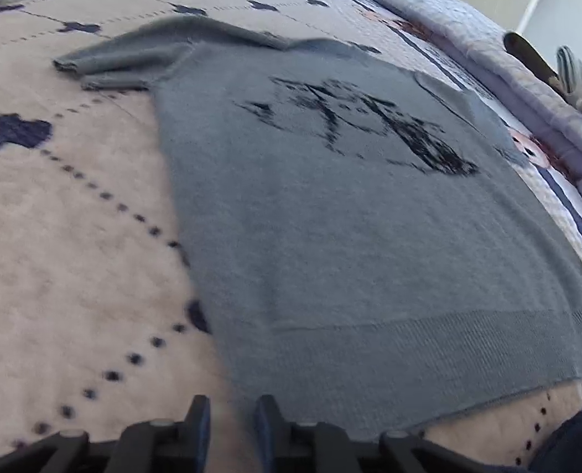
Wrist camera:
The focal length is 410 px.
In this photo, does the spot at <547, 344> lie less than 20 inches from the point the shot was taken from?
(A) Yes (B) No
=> A
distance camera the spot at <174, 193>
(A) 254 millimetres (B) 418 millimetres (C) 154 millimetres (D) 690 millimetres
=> A
